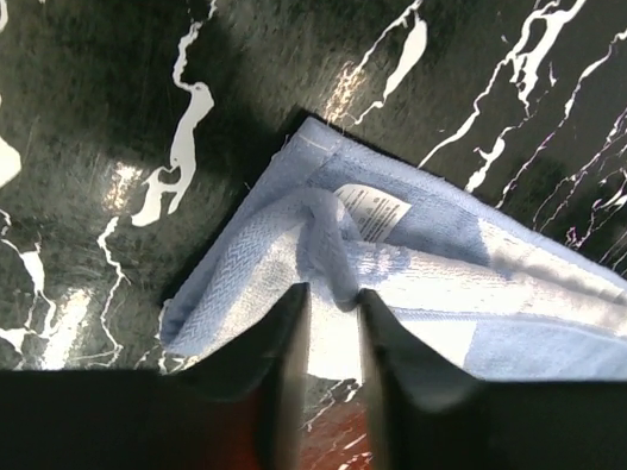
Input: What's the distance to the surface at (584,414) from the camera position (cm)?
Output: Approximately 3.2 cm.
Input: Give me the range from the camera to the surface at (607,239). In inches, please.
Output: Approximately 11.4 in.
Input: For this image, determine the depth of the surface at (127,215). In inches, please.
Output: Approximately 6.0 in.
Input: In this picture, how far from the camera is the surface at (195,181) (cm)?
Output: Approximately 15.4 cm.
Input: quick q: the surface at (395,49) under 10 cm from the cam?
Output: Nope.
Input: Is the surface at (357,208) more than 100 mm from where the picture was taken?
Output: Yep.
